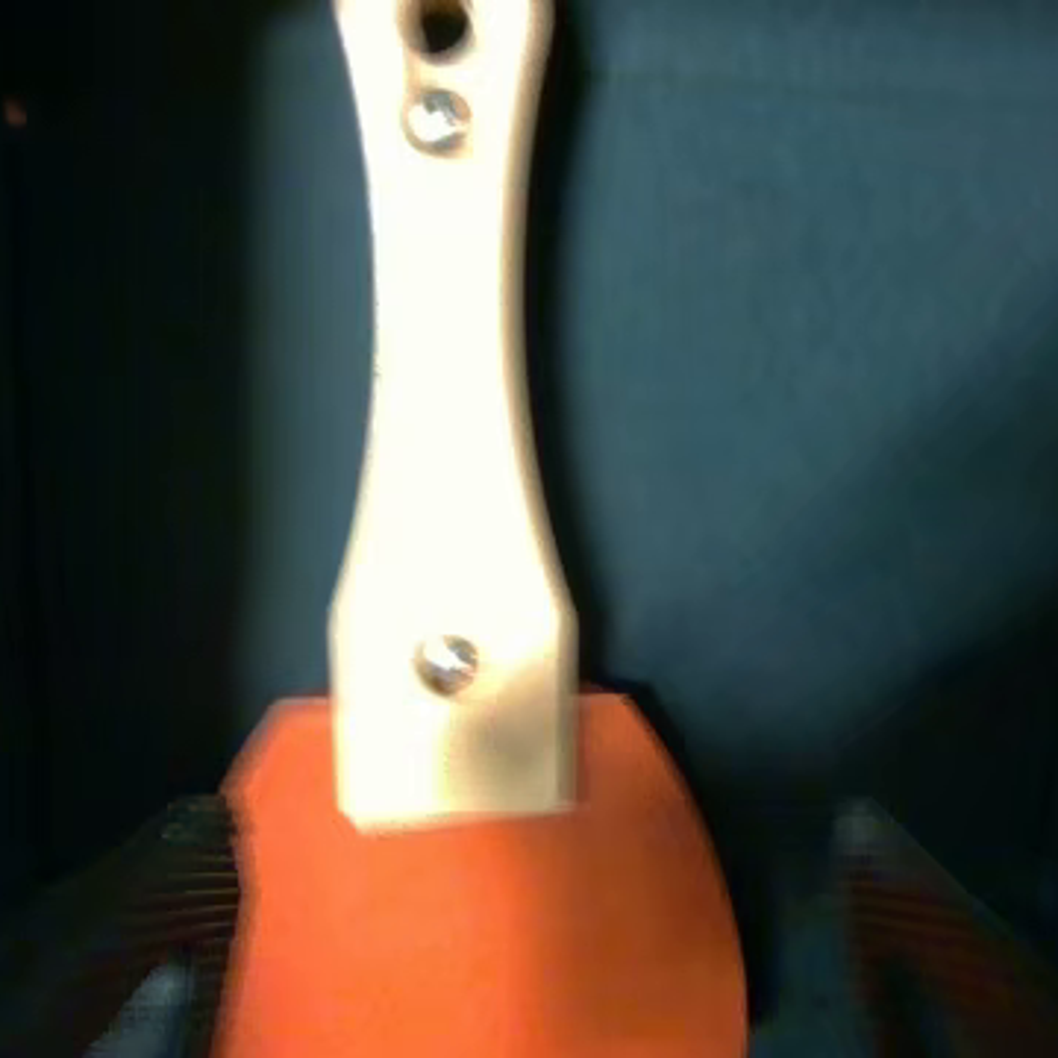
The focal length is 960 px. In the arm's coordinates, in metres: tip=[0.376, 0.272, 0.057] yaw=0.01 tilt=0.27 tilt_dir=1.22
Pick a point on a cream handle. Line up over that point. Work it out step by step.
Cream handle: at (448, 615)
Spot straight below the gripper: (504, 699)
Gap right in the picture ≈ -0.009 m
Gap up in the picture ≈ 0.013 m
Picture right, in the arm's axes = (cos(yaw), sin(yaw)) = (cos(0.01), sin(0.01)) = (1.000, 0.010)
Picture up, in the arm's axes = (-sin(yaw), cos(yaw)) = (-0.010, 1.000)
Move = gap right * picture right + gap up * picture up = -0.009 * (1.000, 0.010) + 0.013 * (-0.010, 1.000) = (-0.009, 0.013) m
Goal = tip + move = (0.376, 0.272) + (-0.009, 0.013) = (0.367, 0.285) m
Length of the move = sqrt((-0.009)^2 + 0.013^2) = 0.016 m
Lined up before moving (within 0.02 m)? 0.016 < 0.02, so yes
